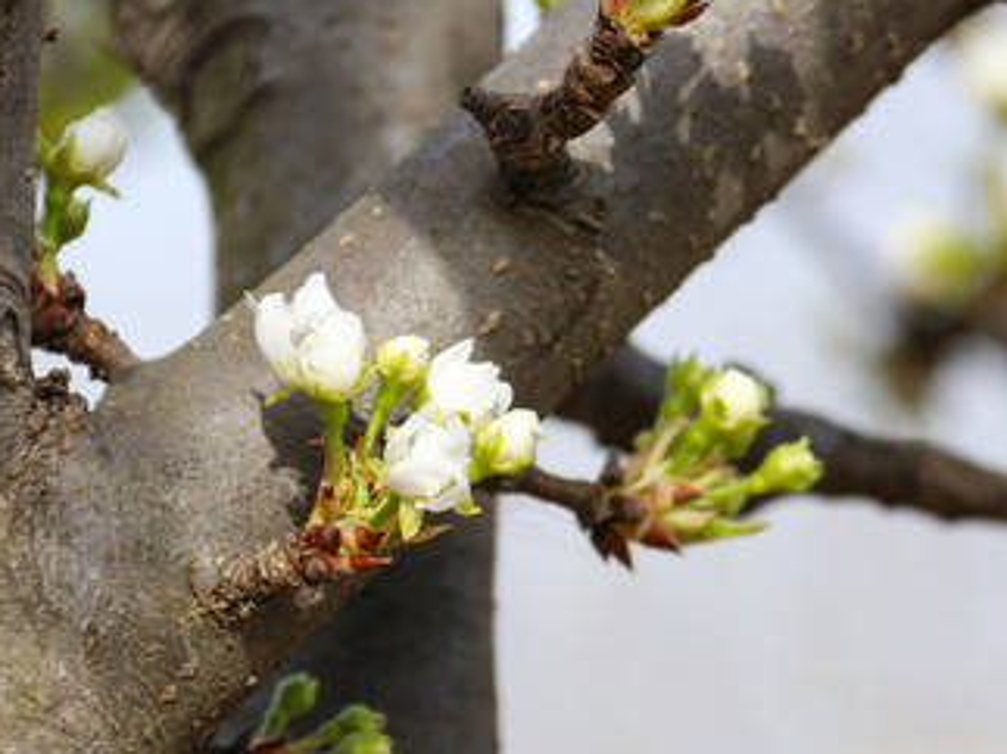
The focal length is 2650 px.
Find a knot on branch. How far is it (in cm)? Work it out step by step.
Pixel: (556, 110)
Opposite edges: (500, 166), (656, 35)
Size in the image = √((656 − 500)² + (166 − 35)²) = 204 px
Actual size ≈ 2.9 cm
Distance from the camera = focal length × actual size ÷ size in the image = 2650 × 2.9 ÷ 204 = 37.7 cm
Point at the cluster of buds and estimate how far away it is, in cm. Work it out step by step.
Pixel: (388, 447)
Opposite edges: (294, 294), (459, 512)
Size in the image = √((459 − 294)² + (512 − 294)²) = 273 px
Actual size ≈ 3.8 cm
Distance from the camera = focal length × actual size ÷ size in the image = 2650 × 3.8 ÷ 273 = 36.9 cm
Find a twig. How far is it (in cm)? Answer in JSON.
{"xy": [924, 468], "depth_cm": 53.9}
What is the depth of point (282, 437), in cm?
37.8
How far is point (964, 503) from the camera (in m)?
0.55
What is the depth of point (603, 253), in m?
0.40
